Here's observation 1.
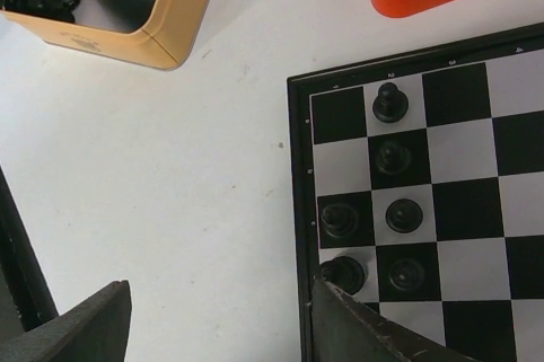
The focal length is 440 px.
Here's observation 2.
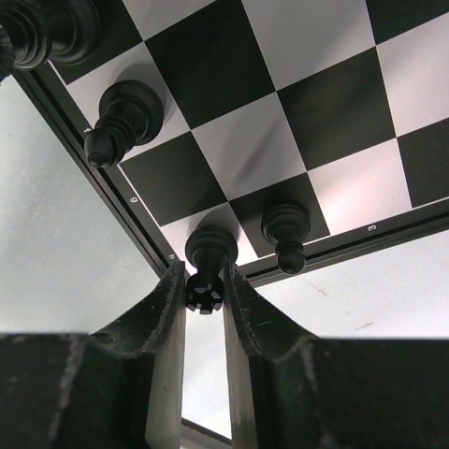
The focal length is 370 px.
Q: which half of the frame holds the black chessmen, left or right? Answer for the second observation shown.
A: Left
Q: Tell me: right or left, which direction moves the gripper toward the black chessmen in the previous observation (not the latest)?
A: Right
